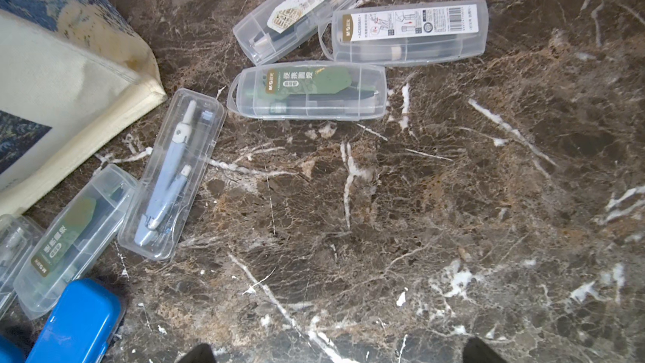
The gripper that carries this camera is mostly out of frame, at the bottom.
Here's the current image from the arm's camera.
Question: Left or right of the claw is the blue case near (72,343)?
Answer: left

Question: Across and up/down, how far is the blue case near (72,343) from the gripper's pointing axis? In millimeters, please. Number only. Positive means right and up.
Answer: -215, -93

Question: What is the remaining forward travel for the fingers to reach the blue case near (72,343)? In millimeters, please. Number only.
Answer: 74

